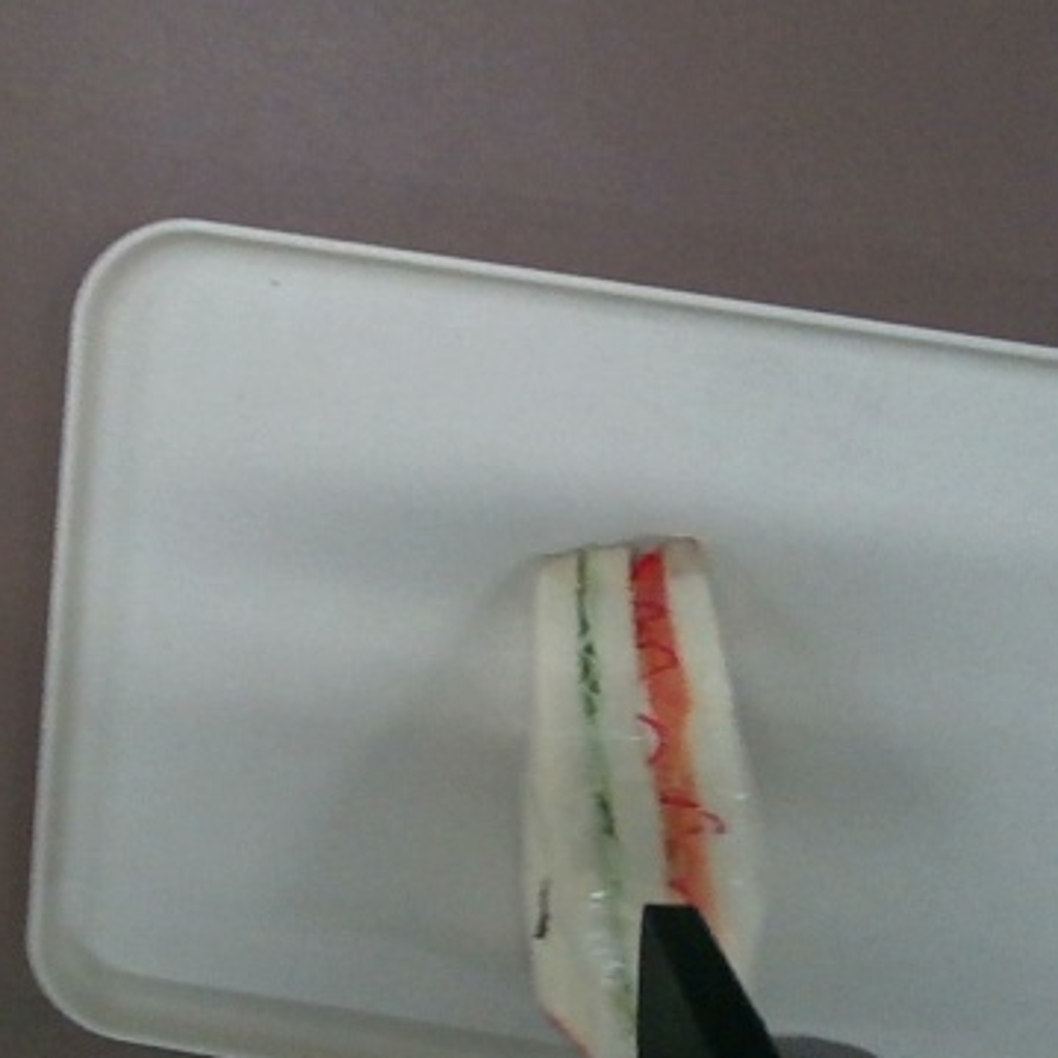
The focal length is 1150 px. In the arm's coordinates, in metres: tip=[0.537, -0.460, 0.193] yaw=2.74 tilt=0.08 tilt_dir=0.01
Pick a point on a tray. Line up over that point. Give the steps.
Tray: at (305, 596)
Going straight down, the gripper lands at: (398, 602)
Gap right in the picture ≈ -0.029 m
Gap up in the picture ≈ 0.002 m
Picture right, in the arm's axes = (cos(yaw), sin(yaw)) = (cos(2.74), sin(2.74)) = (-0.920, 0.391)
Picture up, in the arm's axes = (-sin(yaw), cos(yaw)) = (-0.391, -0.920)
Move = gap right * picture right + gap up * picture up = -0.029 * (-0.920, 0.391) + 0.002 * (-0.391, -0.920) = (0.026, -0.013) m
New position = tip + move = (0.537, -0.460) + (0.026, -0.013) = (0.563, -0.473) m
Distance to move = sqrt(0.026^2 + (-0.013)^2) = 0.029 m
Lined up before the move (within 0.02 m)? 0.029 >= 0.02, so no
